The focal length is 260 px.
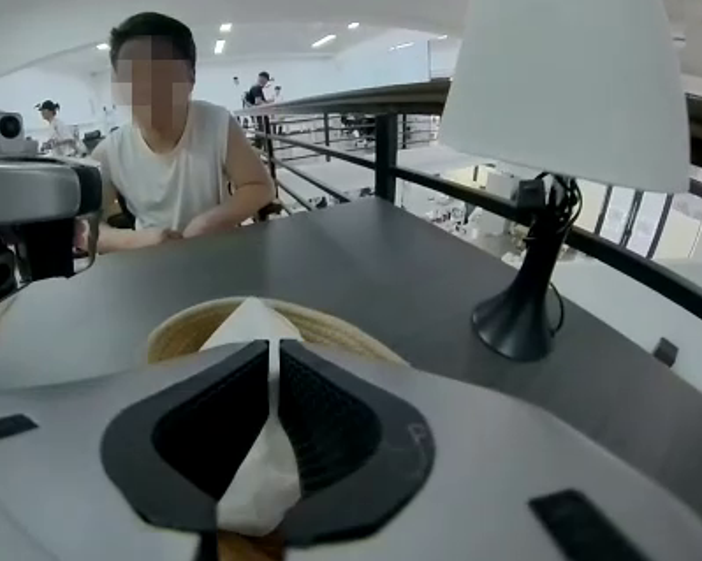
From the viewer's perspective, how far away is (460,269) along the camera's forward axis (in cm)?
40.4

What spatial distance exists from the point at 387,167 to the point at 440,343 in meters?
0.561

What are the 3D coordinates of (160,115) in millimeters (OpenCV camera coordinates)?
(-395, -346, 396)

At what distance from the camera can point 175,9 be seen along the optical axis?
1461mm

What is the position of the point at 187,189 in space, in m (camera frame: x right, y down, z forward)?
(-0.398, -0.217, 0.542)

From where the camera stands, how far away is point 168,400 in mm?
62

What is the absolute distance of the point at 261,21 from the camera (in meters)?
1.963

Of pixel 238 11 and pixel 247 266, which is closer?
pixel 247 266

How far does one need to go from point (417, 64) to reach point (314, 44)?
188.0 centimetres

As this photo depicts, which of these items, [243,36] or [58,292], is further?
[243,36]

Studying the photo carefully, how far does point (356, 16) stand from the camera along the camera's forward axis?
7.448 ft

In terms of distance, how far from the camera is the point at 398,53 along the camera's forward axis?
3756 millimetres

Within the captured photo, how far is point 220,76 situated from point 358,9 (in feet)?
8.944

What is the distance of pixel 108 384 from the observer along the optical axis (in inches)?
2.34

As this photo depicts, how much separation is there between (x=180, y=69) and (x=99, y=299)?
48.0cm

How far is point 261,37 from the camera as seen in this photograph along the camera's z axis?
3.132 meters

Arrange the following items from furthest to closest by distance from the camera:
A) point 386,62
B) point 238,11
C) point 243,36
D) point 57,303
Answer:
point 386,62, point 243,36, point 238,11, point 57,303
